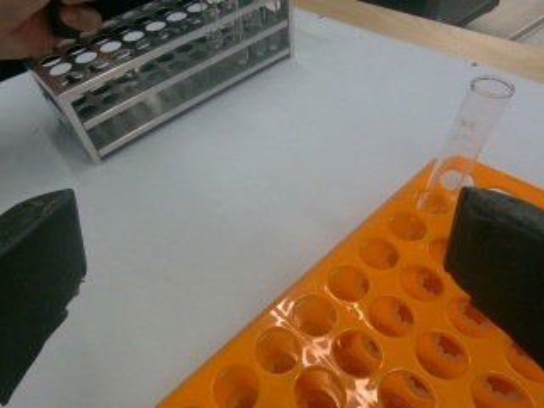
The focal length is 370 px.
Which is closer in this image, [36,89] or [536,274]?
[536,274]

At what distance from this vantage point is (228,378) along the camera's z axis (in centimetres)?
14.8

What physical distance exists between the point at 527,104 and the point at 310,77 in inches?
7.35

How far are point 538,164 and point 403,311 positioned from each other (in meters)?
0.19

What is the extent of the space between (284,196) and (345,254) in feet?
0.34

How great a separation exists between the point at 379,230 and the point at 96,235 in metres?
0.20

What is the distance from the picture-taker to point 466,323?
158 mm

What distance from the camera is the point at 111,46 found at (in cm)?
30.5

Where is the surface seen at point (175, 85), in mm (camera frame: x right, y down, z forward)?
(-91, -112, 343)

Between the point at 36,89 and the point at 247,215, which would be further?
the point at 36,89

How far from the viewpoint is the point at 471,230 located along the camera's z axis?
0.08m

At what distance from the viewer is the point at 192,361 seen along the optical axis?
0.20 m

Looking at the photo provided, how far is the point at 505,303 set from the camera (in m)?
0.08

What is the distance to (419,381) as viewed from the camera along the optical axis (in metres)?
0.14

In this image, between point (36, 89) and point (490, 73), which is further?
point (36, 89)

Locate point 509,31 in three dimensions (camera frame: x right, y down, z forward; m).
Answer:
(1.091, -0.800, 1.810)

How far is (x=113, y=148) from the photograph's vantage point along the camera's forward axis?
0.32m

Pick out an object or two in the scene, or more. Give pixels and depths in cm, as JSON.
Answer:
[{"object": "orange rack", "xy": [390, 340], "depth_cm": 15.2}, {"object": "metal rack", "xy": [158, 77], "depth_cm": 32.0}]
